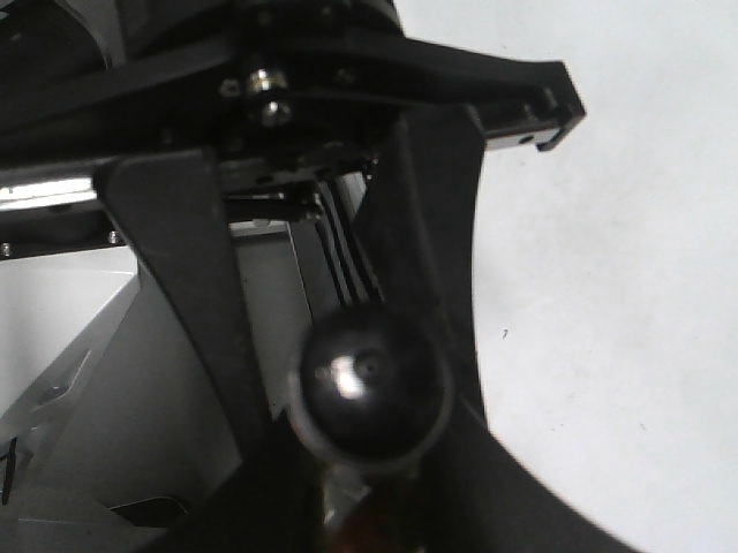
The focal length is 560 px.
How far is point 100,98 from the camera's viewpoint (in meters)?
0.110

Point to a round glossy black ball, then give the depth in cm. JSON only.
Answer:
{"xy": [371, 386], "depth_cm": 7.5}

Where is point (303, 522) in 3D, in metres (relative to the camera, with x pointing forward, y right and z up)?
(0.071, -0.009, -0.032)

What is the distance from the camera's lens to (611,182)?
0.278 meters

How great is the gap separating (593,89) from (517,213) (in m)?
0.077

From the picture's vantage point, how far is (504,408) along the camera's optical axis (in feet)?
0.879

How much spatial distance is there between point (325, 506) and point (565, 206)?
236 millimetres

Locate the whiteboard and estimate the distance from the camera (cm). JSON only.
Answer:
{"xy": [622, 347], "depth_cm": 25.2}

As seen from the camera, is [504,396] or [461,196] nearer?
[461,196]

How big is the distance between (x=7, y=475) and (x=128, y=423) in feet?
2.596

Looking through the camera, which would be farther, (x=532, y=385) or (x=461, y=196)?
(x=532, y=385)

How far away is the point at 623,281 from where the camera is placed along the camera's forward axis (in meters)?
0.260

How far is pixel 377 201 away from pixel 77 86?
0.211 feet

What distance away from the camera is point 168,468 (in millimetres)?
1117

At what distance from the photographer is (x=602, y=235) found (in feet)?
0.892

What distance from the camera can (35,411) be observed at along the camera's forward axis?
0.424 m

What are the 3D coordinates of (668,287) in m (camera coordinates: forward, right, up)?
(0.250, 0.129, -0.010)

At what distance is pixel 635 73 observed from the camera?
0.959ft

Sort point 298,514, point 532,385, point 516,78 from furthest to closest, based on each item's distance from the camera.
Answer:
point 532,385, point 516,78, point 298,514
